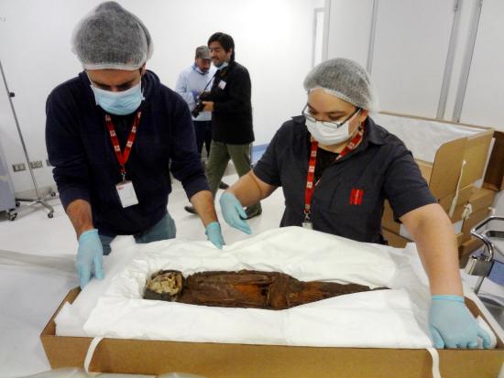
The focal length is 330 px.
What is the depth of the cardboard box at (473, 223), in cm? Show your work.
Opposite edges: (491, 207), (463, 240)
Real size ≈ 34.7 cm
Apparent size = √((491 - 463)² + (240 - 207)²) = 43 px
Distance from the camera = focal length × real size / apparent size = 330 × 34.7 / 43 = 266.3 cm
